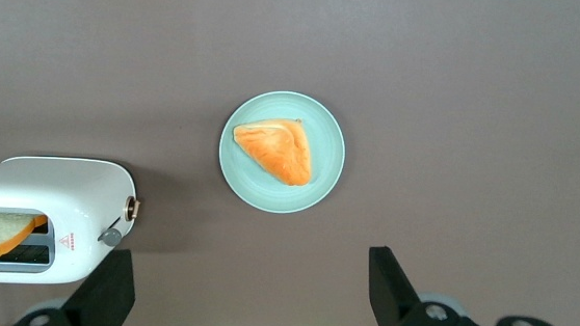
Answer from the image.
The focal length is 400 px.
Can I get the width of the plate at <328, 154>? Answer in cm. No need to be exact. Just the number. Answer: 20
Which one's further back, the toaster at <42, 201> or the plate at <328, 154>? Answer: plate
